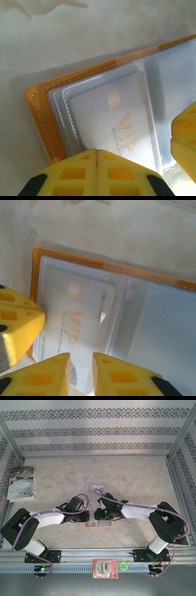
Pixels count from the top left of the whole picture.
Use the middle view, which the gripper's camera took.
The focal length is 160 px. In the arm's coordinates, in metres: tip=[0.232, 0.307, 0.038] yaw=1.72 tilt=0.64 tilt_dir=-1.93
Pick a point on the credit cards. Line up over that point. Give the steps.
Credit cards: pixel (81, 318)
Going straight down, the gripper lands at: (96, 348)
Offset right in the image ≈ -0.012 m
Offset up in the image ≈ 0.019 m
Image right, in the arm's axes = (cos(yaw), sin(yaw)) = (cos(1.72), sin(1.72)) = (-0.149, 0.989)
Image up, in the arm's axes = (-sin(yaw), cos(yaw)) = (-0.989, -0.149)
Move = offset right × image right + offset up × image up = -0.012 × (-0.149, 0.989) + 0.019 × (-0.989, -0.149) = (-0.017, -0.015) m
New position = tip + move = (0.232, 0.307) + (-0.017, -0.015) = (0.215, 0.292) m
Distance to move = √((-0.017)² + (-0.015)²) = 0.023 m
Already lined up (within 0.02 m)? 0.023 ≥ 0.02, so no
